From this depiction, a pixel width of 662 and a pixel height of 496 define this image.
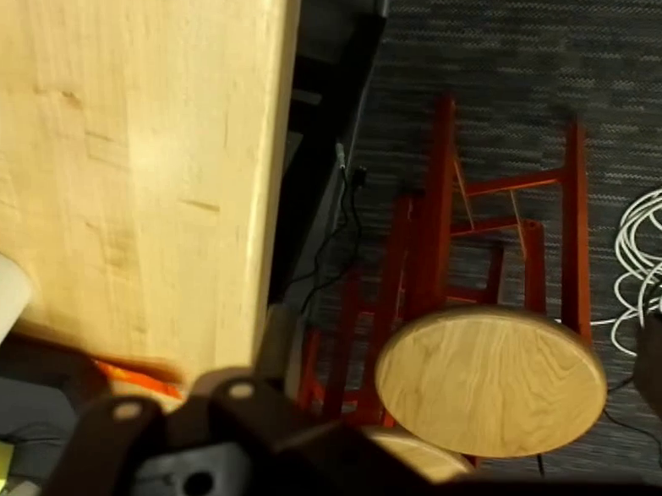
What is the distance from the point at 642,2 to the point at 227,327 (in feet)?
3.80

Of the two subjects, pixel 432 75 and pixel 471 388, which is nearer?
pixel 471 388

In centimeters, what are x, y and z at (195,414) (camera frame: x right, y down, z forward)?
(-2.5, 3.1, 11.4)

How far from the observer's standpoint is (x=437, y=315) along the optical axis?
2.851 feet

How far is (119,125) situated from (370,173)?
126.5 centimetres

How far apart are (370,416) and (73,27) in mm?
979

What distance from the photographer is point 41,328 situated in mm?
493

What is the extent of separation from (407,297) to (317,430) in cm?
117.0

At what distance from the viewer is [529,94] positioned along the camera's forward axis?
137.3 cm

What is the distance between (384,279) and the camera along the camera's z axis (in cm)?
140.6

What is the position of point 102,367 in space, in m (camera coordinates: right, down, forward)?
(-0.183, 0.097, 0.504)

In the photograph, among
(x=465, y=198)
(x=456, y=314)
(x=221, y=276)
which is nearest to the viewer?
(x=221, y=276)

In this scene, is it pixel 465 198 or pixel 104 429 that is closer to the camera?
pixel 104 429

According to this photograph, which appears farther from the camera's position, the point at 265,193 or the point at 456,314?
the point at 456,314

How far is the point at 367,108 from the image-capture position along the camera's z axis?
147.6 cm

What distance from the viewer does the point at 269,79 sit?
1.021 feet

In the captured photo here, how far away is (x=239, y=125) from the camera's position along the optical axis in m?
0.33

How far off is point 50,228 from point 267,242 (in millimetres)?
145

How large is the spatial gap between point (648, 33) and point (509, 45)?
27.4 cm

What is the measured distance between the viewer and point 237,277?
40.8 cm

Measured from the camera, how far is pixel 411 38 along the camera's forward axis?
1.35 metres

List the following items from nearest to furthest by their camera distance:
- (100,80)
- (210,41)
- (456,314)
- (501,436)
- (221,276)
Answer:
(210,41)
(100,80)
(221,276)
(456,314)
(501,436)

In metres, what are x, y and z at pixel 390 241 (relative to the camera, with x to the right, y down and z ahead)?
(0.144, -0.016, 1.494)
